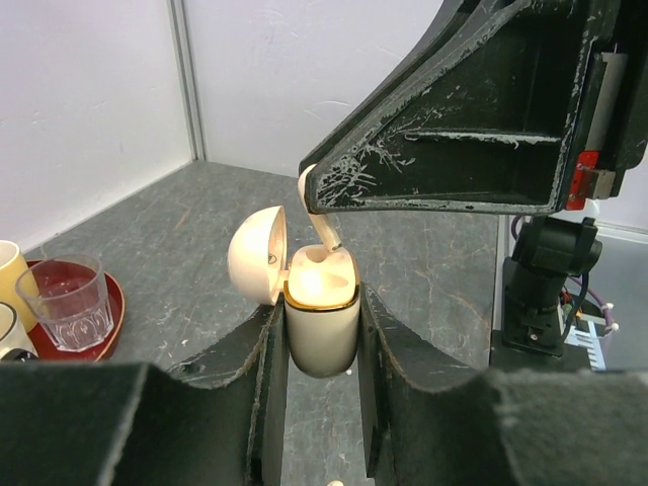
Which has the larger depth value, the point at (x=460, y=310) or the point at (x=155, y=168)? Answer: the point at (x=155, y=168)
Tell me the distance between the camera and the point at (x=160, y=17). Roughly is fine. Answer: 81 cm
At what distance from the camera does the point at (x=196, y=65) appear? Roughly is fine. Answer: 89 cm
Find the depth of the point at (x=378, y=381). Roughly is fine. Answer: 8 cm
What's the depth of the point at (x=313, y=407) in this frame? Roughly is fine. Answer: 41 cm
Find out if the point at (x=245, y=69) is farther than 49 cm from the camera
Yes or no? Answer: yes
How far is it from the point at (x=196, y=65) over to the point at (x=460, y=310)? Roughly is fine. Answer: 78 cm
